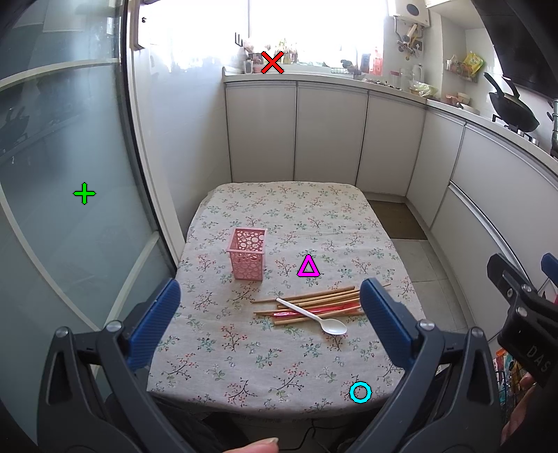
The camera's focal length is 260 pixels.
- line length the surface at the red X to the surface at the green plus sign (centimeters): 163
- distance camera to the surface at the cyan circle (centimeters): 26
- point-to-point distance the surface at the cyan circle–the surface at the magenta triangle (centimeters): 32
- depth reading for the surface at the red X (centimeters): 132
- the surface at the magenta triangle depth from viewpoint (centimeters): 51
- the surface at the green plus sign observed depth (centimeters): 22
